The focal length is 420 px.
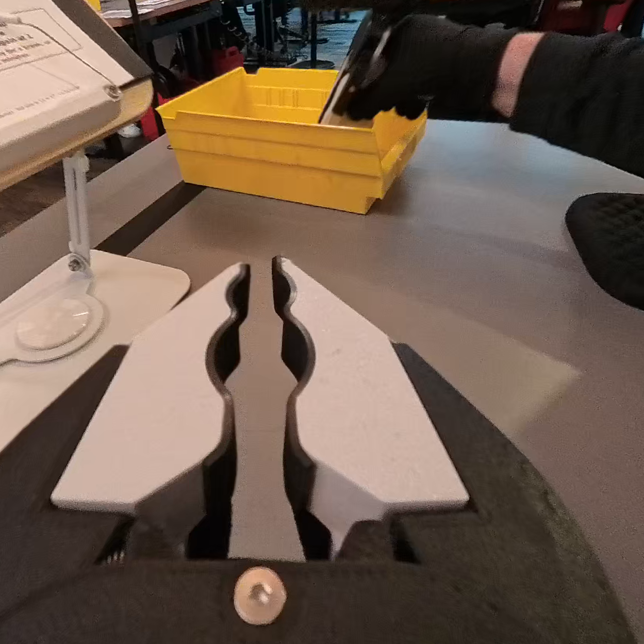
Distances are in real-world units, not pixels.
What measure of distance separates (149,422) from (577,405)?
31.6cm

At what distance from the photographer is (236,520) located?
24.3 cm

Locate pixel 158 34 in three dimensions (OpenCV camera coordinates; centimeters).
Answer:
(-91.0, -158.1, 210.1)

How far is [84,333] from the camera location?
13.15 inches

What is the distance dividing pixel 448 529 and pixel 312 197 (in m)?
0.473

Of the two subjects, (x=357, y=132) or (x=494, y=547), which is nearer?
(x=494, y=547)

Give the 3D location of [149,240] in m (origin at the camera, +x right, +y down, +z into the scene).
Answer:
(-0.205, -0.097, 0.456)

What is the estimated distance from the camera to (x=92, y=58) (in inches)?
11.44

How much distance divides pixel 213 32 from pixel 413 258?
135.88 inches

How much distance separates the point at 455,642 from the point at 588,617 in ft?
0.064

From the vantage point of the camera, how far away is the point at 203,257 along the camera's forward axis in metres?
0.432

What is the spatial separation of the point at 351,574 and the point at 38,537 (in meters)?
0.043

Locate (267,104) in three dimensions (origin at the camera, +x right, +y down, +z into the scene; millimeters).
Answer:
(-92, -348, 638)

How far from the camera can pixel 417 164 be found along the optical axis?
0.592m

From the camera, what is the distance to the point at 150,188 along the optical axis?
550 millimetres

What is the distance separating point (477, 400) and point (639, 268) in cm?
20.0

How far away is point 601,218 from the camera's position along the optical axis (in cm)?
44.8

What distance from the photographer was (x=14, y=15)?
260mm

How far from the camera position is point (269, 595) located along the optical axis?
0.052m
